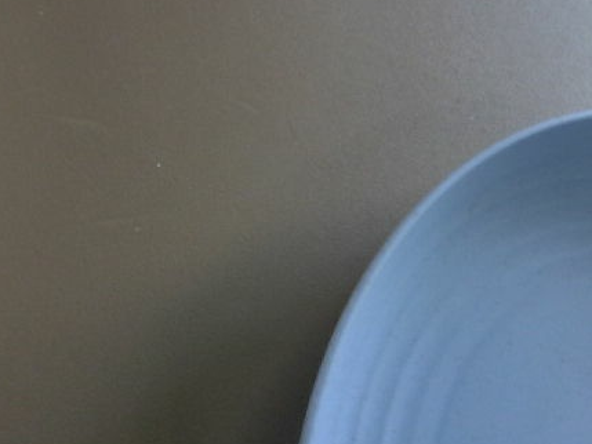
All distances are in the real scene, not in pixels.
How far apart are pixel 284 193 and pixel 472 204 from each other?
0.052m

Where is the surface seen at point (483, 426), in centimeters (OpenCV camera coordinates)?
(5.2, 5.7, 18.1)

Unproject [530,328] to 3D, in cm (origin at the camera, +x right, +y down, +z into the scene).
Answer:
(6.9, 3.1, 19.0)

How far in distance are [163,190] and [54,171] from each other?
28 mm

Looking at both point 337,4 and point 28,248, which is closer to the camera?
point 28,248

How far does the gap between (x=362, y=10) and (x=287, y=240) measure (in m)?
0.078

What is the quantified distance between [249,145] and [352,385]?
71 millimetres

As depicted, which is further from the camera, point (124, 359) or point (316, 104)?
point (316, 104)

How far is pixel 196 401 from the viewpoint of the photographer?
0.539ft

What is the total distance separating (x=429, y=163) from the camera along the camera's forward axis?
0.195 metres

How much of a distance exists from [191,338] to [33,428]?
0.136 ft

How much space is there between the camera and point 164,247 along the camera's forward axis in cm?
16.9

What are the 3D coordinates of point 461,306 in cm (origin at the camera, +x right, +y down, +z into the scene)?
(4.6, 2.4, 18.1)

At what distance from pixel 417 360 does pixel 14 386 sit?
10.1 cm

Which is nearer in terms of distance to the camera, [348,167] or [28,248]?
[28,248]

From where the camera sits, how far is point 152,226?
0.169 m

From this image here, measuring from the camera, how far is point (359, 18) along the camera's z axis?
0.198 metres

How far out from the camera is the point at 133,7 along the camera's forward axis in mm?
179

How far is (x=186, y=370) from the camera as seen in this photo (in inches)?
6.49

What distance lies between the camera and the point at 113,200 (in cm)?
16.8

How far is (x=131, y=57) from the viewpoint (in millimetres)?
176
